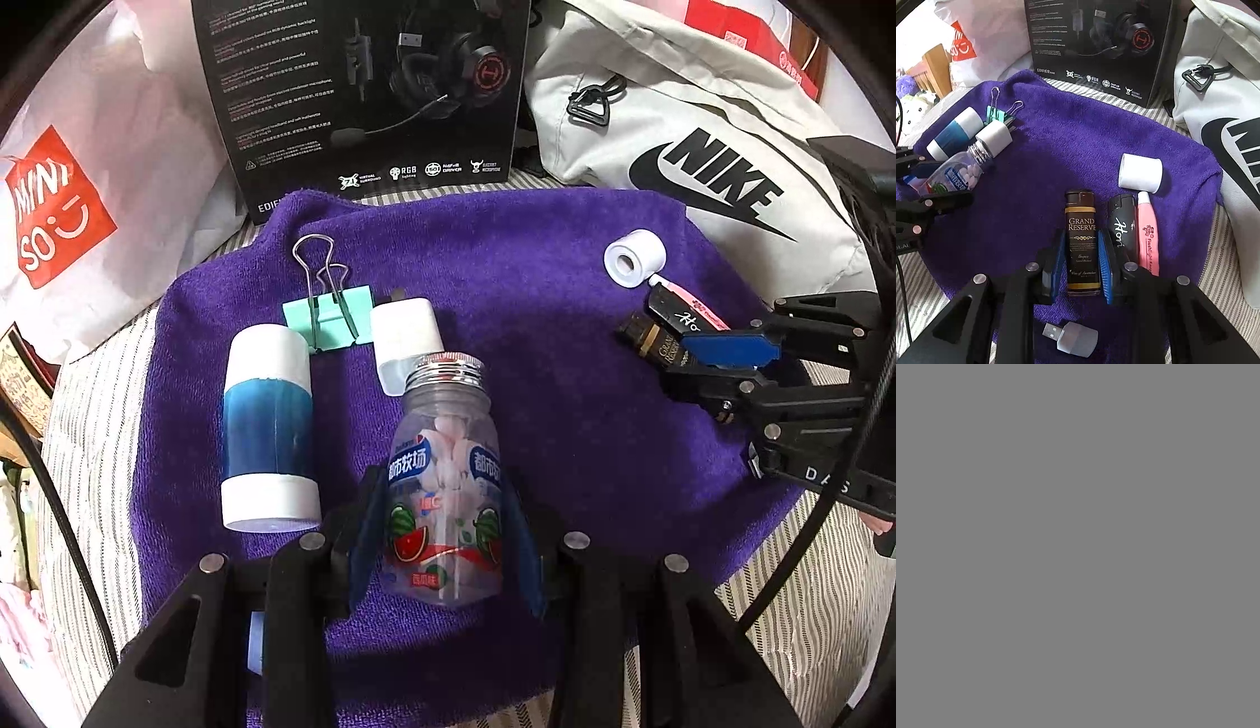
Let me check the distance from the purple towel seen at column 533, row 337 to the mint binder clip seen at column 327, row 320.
0.095 meters.
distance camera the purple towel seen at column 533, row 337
0.159 meters.
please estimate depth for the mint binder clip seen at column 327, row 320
0.146 meters.
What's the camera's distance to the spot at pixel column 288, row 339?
0.123 meters.
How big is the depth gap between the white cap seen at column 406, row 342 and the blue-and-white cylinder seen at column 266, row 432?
0.023 meters.
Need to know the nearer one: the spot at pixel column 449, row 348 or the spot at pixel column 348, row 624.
The spot at pixel column 348, row 624.
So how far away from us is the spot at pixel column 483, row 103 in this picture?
0.179 meters.
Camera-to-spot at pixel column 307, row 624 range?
0.050 meters.
